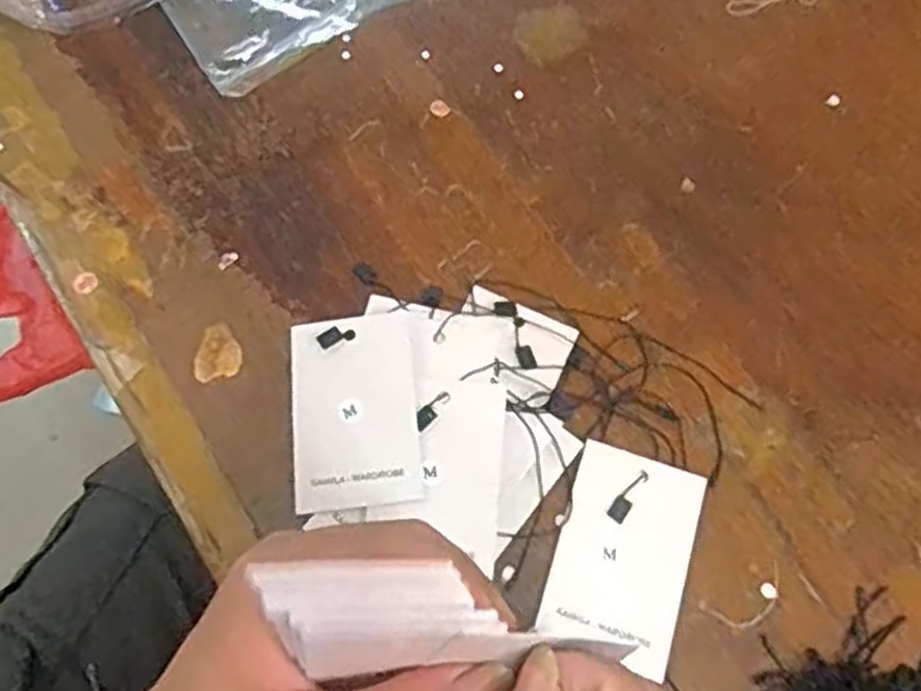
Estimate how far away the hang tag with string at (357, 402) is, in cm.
34.1
